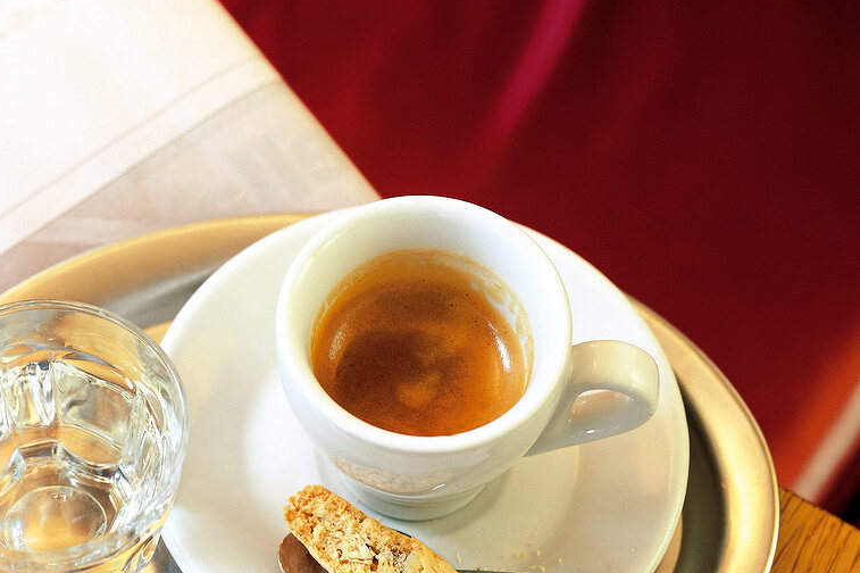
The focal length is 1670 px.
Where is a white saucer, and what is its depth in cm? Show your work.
Pixel: (489, 531)
Opposite edges: (189, 453), (669, 542)
Size in the image = sqrt((669 - 189)^2 + (542 - 453)^2) = 488 px
Actual size ≈ 11.5 cm
Depth = focal length * actual size / size in the image = 1670 * 11.5 / 488 = 39.4 cm
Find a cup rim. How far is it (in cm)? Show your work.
Pixel: (393, 439)
Opposite edges: (277, 306), (565, 362)
Size in the image = sqrt((565 - 277)^2 + (362 - 306)^2) = 293 px
Actual size ≈ 6.4 cm
Depth = focal length * actual size / size in the image = 1670 * 6.4 / 293 = 36.5 cm
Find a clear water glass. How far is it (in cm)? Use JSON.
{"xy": [44, 457], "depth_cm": 42.7}
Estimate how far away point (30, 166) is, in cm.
47.9
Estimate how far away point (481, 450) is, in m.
0.35
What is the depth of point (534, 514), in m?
0.39
